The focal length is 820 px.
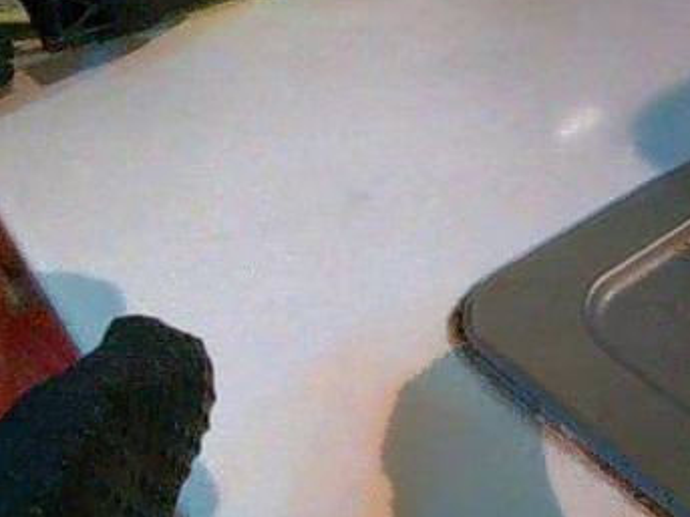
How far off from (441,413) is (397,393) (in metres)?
0.011

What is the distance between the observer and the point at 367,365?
17.4cm

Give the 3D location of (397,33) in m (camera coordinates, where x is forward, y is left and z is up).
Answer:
(0.302, -0.020, 0.083)

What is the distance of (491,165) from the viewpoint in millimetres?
223

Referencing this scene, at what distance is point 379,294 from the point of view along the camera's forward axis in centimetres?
19.1

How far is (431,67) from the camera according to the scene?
0.276 m

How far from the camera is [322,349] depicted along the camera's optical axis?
0.180 m

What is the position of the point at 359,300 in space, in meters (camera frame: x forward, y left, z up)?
(0.190, -0.004, -0.010)

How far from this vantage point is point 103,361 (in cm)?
9.0

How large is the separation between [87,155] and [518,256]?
151 millimetres

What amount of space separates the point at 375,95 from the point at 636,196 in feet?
0.334

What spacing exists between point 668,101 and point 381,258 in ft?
0.340

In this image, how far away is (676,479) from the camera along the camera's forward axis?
13.5cm

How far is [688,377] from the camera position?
15.2 cm

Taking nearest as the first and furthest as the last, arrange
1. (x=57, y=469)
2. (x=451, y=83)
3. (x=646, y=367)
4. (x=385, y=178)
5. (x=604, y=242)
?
(x=57, y=469) < (x=646, y=367) < (x=604, y=242) < (x=385, y=178) < (x=451, y=83)

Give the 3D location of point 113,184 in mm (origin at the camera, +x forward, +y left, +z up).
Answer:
(253, 70, 22)

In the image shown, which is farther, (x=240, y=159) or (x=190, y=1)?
(x=190, y=1)

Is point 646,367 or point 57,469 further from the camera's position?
point 646,367

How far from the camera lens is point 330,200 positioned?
0.225 meters

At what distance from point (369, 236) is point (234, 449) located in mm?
69

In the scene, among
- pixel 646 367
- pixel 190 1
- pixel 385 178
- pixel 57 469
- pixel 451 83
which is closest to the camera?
pixel 57 469

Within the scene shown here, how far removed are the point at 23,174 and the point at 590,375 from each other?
0.642 feet

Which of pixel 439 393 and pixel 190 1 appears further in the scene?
pixel 190 1
